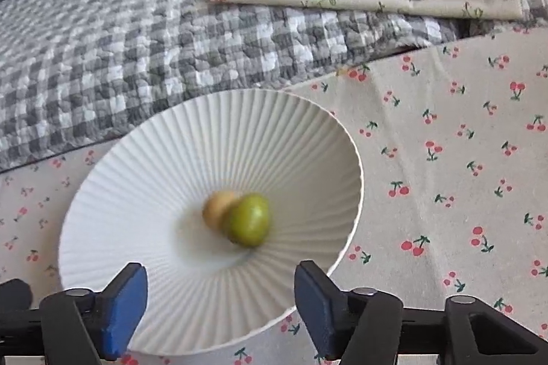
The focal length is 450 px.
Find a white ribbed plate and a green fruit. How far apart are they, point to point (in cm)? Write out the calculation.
White ribbed plate: pixel (215, 293), depth ≈ 26.5 cm
Green fruit: pixel (249, 216), depth ≈ 28.7 cm
Difference across the image ≈ 4.9 cm
Depth difference = 28.7 − 26.5 = 2.2 cm
Distance = √(difference across the image² + depth difference²) = √(4.9² + 2.2²) = 5.4 cm
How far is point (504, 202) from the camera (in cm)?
24.3
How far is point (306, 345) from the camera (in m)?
0.238
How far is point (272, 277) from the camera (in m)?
0.251
